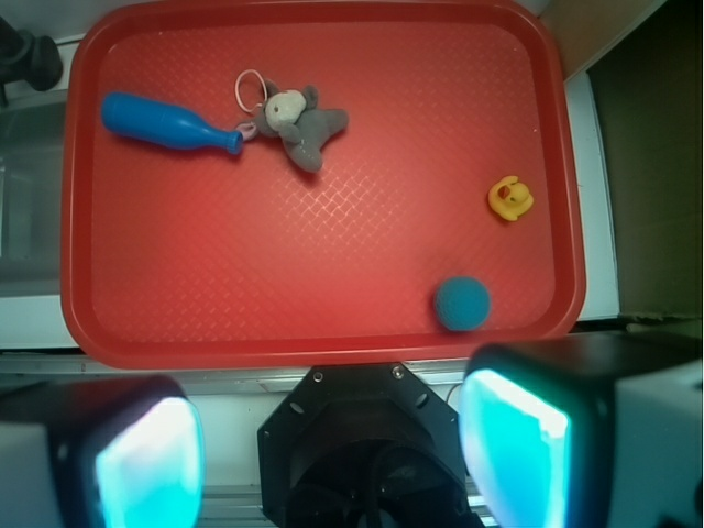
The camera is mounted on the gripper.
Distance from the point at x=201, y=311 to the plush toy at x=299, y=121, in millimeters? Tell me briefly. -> It's about 157 mm.
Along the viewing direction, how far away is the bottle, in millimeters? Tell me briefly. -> I'd say 259 mm.
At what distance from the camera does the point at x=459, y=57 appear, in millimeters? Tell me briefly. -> It's about 294 mm away.
